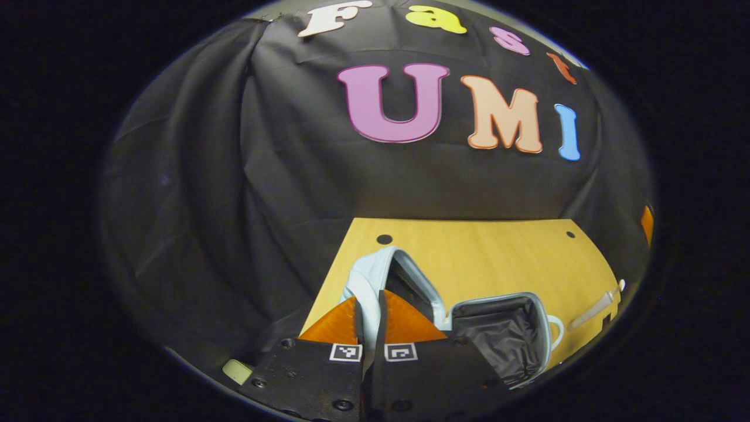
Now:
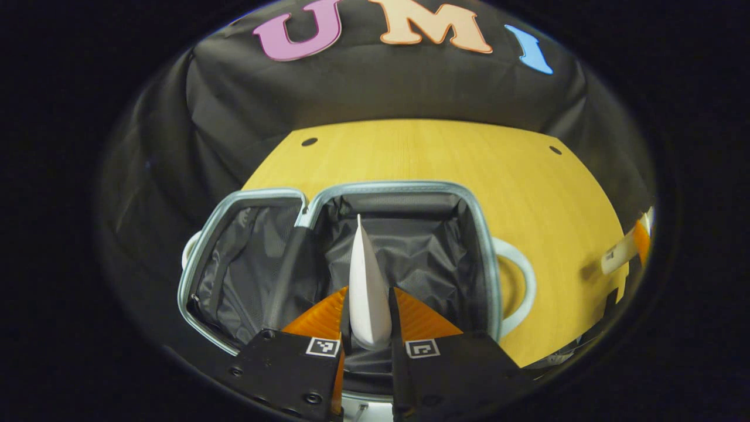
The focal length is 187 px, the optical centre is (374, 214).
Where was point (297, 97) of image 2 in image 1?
[375, 186]
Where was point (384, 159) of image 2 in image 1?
[462, 265]
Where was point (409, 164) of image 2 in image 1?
[481, 269]
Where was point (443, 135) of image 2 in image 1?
[495, 238]
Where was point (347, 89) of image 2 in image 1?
[424, 190]
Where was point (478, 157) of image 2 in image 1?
[522, 257]
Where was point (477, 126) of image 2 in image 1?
[514, 223]
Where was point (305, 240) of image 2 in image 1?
hidden
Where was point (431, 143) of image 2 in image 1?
[490, 247]
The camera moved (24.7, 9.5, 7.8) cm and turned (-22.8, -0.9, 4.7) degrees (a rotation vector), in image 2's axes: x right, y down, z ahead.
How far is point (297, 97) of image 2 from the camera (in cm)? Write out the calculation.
Same point in image 1: (375, 186)
Lens distortion: too large to triangulate
Depth ~ 46.8 cm
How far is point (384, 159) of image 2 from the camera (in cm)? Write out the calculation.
Same point in image 1: (462, 265)
Lens distortion: too large to triangulate
Depth ~ 43.4 cm
